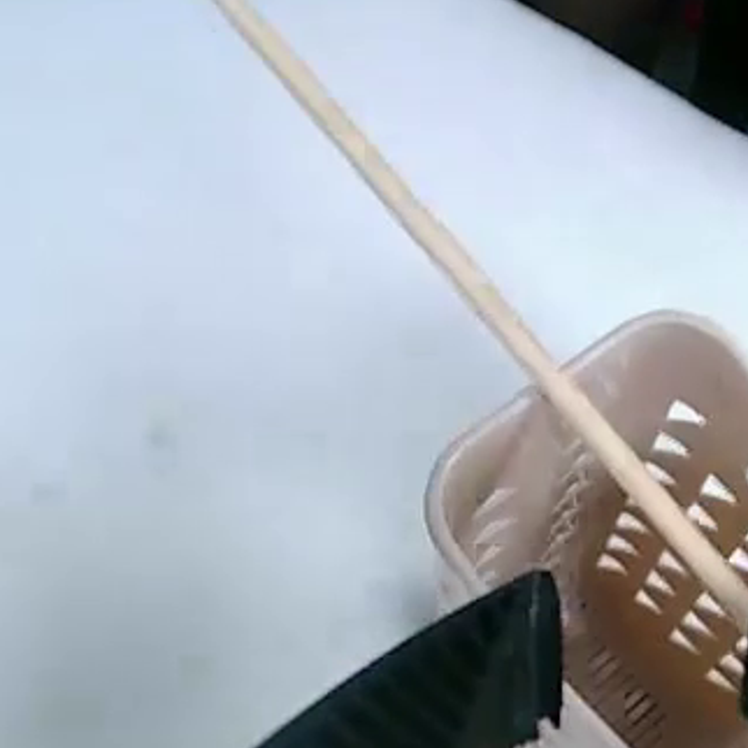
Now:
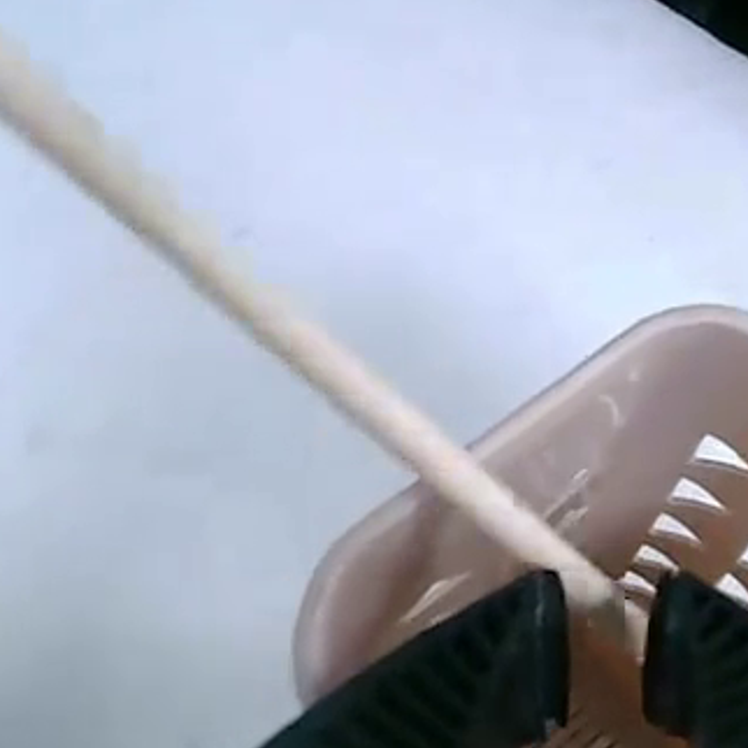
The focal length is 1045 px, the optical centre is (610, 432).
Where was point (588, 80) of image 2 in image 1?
[606, 280]
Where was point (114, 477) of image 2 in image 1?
[261, 560]
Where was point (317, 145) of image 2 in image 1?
[408, 325]
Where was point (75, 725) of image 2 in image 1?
[230, 738]
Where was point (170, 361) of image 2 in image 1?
[301, 478]
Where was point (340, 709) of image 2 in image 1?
on the gripper
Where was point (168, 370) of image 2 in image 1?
[300, 484]
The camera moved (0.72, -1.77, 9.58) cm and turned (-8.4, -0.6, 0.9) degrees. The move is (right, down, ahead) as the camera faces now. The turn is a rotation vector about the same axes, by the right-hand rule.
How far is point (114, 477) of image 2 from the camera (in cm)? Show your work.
Match in image 1: (261, 560)
Lens distortion: small
Without the rotation = (261, 560) rotated by (8.4, 0.6, -0.9) degrees = (277, 411)
Disparity in x = 277 - 114 = 163 px
Pixels from centre = 277 - 610 = -333 px
Depth = (focal length * move right - pixels from centre * move ahead) / disparity = (1045 * 0.72 - (-333) * 9.58) / 163 = (752.4 - (-3190.14)) / 163 = 3942.54 / 163 = 24.2 cm
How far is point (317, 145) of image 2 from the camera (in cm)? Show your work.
Match in image 1: (408, 325)
Lens distortion: small
Without the rotation = (408, 325) rotated by (8.4, 0.6, -0.9) degrees = (411, 170)
Disparity in x = 411 - 317 = 94 px
Pixels from centre = 411 - 610 = -199 px
Depth = (focal length * move right - pixels from centre * move ahead) / disparity = (1045 * 0.72 - (-199) * 9.58) / 94 = (752.4 - (-1906.42)) / 94 = 2658.82 / 94 = 28.3 cm
